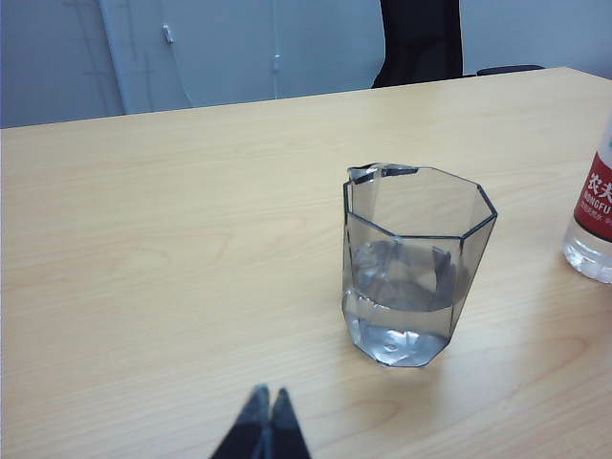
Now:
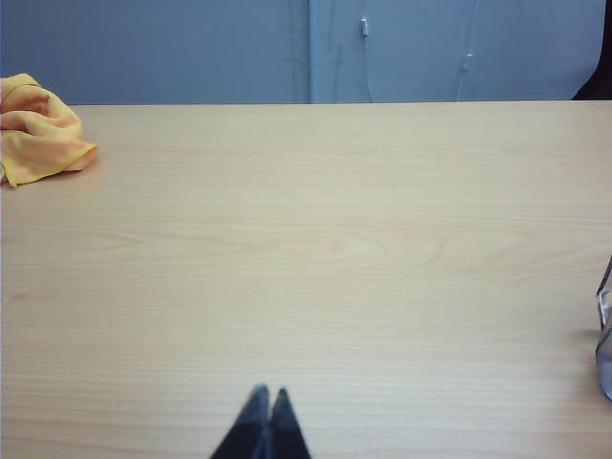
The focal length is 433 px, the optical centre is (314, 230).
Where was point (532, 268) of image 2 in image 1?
[304, 247]
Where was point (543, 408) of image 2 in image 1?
[304, 372]
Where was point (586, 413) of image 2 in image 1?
[340, 366]
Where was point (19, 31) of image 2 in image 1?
out of view
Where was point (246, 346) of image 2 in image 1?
[2, 397]
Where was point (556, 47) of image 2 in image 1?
[350, 43]
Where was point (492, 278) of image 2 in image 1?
[270, 264]
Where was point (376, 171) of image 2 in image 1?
[164, 180]
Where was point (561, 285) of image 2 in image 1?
[327, 257]
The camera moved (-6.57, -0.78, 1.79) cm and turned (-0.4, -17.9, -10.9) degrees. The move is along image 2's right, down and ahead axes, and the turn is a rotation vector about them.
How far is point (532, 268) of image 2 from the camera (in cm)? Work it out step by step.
Match in image 1: (304, 247)
Lens distortion: small
With the camera's turn undone = (304, 247) rotated by (0.4, 17.9, 10.9) degrees = (439, 256)
Parallax in x = 439 - 532 = -93 px
Pixels from centre = 439 - 314 = 125 px
Depth = (focal length * move right - pixels from centre * move ahead) / parallax = (433 * (-6.57) - 125 * 1.79) / (-93) = (-2844.81 - 223.75) / (-93) = -3068.56 / (-93) = 33.0 cm
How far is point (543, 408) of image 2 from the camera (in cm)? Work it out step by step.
Match in image 1: (304, 372)
Lens distortion: small
With the camera's turn undone = (304, 372) rotated by (0.4, 17.9, 10.9) degrees = (414, 382)
Parallax in x = 414 - 543 = -129 px
Pixels from centre = 414 - 314 = 100 px
Depth = (focal length * move right - pixels from centre * move ahead) / parallax = (433 * (-6.57) - 100 * 1.79) / (-129) = (-2844.81 - 179) / (-129) = -3023.81 / (-129) = 23.4 cm
